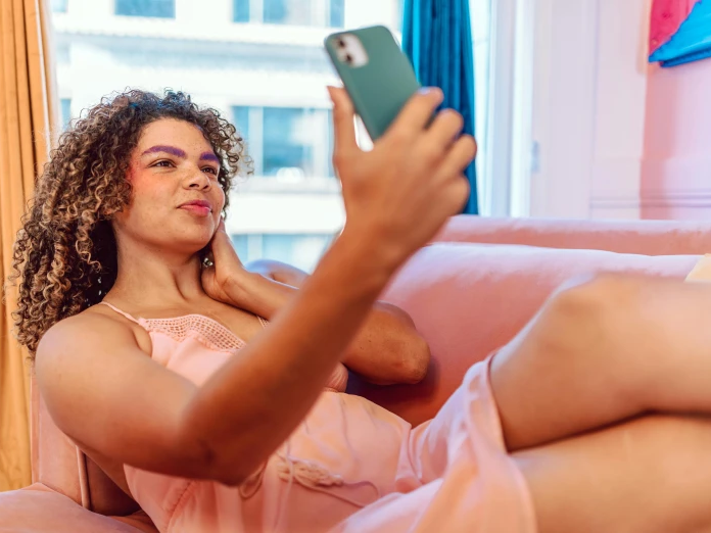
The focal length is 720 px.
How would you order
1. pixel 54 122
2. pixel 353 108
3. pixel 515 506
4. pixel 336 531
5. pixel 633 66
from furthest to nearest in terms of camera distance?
pixel 633 66 > pixel 54 122 > pixel 336 531 > pixel 515 506 > pixel 353 108

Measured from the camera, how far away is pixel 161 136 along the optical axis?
146cm

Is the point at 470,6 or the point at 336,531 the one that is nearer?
the point at 336,531

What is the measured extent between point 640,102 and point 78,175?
2319 millimetres

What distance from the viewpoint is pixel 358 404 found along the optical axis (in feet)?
4.60

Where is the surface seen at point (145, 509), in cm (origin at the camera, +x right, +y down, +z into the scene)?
(-37, 43, 126)

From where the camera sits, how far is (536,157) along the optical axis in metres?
3.04

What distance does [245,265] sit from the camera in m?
1.71

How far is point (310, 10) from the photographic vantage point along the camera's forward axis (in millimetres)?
3002

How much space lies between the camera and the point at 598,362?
33.0 inches

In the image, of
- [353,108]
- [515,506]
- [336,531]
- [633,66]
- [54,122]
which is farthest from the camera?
[633,66]

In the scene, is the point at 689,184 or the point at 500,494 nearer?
the point at 500,494

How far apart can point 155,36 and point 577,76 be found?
1.71 meters

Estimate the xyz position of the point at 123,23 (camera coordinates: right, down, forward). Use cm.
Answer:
(-91, -95, 279)

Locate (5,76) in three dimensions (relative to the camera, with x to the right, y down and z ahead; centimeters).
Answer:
(-112, -61, 228)

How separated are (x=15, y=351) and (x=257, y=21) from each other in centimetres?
160

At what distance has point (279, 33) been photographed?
117 inches

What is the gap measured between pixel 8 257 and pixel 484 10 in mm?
2124

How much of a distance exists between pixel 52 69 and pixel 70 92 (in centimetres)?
38

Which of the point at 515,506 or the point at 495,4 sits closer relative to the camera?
the point at 515,506

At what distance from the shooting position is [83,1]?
9.02ft

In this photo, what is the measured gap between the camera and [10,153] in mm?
2296

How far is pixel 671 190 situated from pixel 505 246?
1411 millimetres
